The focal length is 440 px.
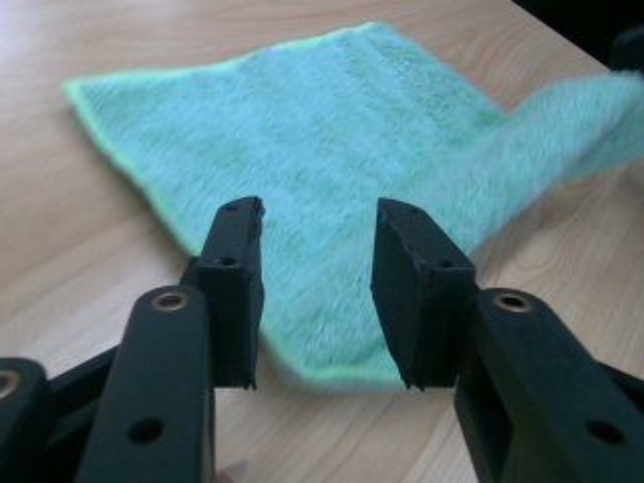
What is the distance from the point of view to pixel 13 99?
0.18 metres

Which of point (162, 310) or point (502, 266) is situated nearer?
point (162, 310)

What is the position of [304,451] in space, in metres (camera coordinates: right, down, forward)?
(-0.006, 0.071, 0.147)

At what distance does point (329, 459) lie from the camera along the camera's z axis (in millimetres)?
148

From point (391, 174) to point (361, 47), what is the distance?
0.363 ft

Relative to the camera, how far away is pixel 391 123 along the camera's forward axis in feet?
0.87

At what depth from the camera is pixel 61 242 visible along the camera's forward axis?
0.16 m

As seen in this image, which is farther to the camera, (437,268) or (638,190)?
(638,190)

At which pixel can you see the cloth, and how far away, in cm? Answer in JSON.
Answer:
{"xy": [316, 151], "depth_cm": 22.9}

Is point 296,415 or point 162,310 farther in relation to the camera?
point 296,415

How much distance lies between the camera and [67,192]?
6.63 inches

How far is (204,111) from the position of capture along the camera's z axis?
0.22 m

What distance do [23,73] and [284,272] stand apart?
0.15 m

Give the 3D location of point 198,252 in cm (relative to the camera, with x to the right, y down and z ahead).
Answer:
(-4.9, 0.4, 17.0)

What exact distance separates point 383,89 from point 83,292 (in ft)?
0.70

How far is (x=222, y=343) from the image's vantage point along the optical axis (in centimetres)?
8.1

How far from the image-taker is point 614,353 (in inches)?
8.83

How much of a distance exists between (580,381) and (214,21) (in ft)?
0.91
